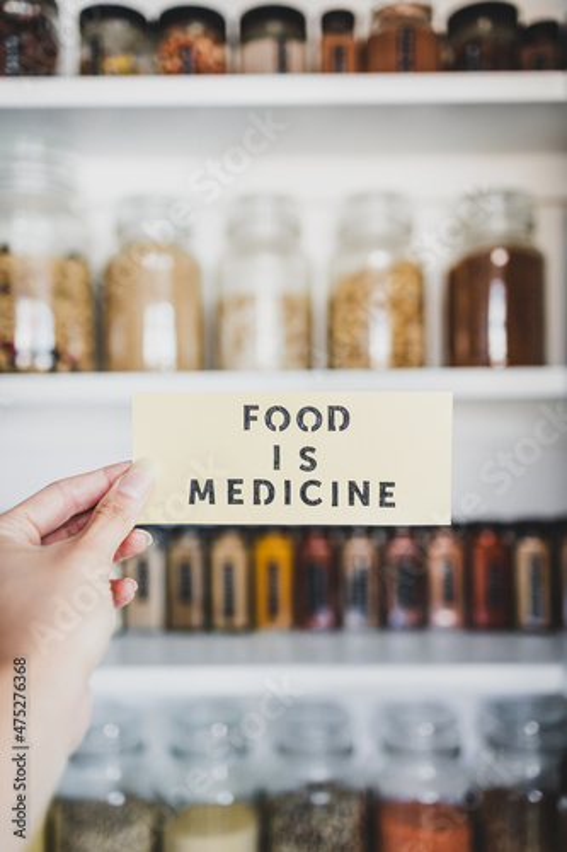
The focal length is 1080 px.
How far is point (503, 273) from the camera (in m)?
1.033
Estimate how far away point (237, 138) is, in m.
1.119
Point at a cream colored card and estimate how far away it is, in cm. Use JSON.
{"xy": [297, 457], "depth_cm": 59.5}
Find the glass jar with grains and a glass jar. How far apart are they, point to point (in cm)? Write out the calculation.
Glass jar with grains: at (375, 288), depth ≈ 104.8 cm
Glass jar: at (498, 285), depth ≈ 103.5 cm
Difference in the image plane ≈ 11.6 cm
Depth difference = 104.8 - 103.5 = 1.3 cm
Distance = sqrt(difference in the image plane^2 + depth difference^2) = sqrt(11.6^2 + 1.3^2) = 11.7 cm
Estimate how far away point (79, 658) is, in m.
0.622
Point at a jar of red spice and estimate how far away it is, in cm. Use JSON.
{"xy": [191, 41], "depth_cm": 105.9}
